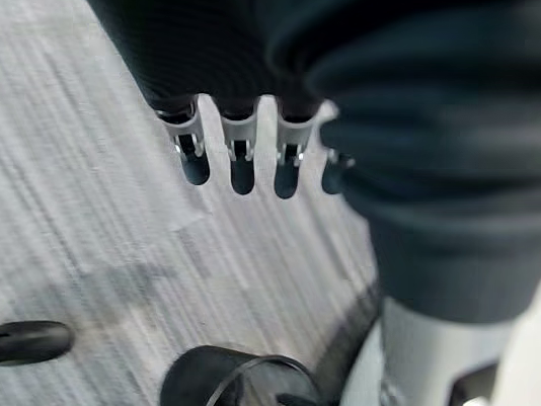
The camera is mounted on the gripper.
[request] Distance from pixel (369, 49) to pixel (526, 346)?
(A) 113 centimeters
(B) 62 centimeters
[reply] (B) 62 centimeters
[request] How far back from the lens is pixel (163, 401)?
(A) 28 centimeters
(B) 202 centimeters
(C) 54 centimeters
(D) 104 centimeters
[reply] (C) 54 centimeters
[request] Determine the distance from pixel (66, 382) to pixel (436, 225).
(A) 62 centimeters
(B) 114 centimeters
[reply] (A) 62 centimeters
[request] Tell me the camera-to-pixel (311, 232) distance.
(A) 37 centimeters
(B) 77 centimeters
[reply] (B) 77 centimeters
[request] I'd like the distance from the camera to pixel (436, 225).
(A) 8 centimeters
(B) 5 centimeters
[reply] (B) 5 centimeters
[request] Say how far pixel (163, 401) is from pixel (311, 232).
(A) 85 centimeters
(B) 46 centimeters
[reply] (B) 46 centimeters
